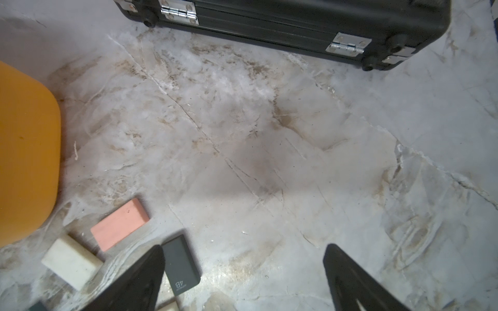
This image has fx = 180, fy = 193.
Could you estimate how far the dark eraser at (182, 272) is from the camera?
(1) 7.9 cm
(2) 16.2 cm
2
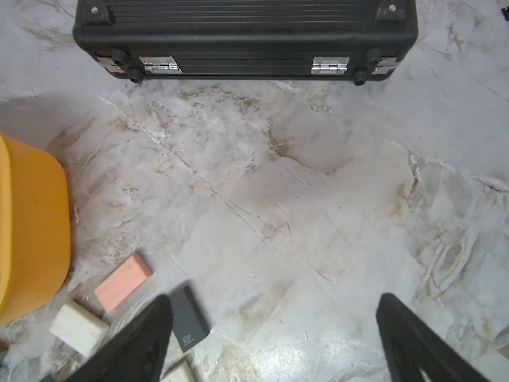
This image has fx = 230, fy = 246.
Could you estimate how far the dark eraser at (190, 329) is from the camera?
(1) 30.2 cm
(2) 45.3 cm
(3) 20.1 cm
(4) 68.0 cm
3
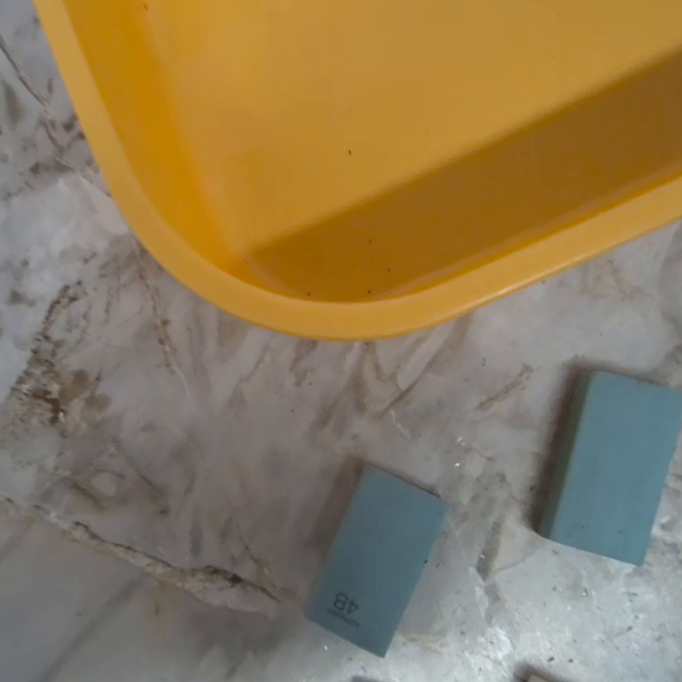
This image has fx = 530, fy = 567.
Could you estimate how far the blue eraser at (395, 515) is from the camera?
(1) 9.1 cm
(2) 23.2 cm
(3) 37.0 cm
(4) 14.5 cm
4
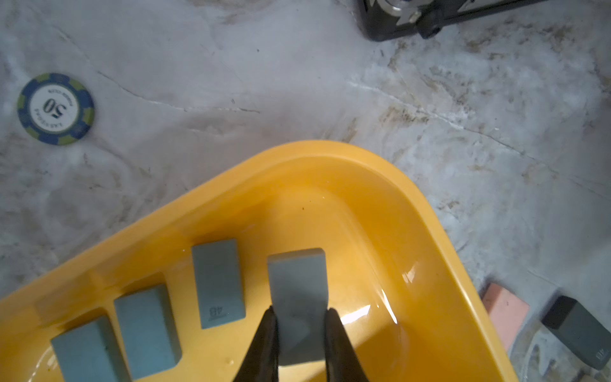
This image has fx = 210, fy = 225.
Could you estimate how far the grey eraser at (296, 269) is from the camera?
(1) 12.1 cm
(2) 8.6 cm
2
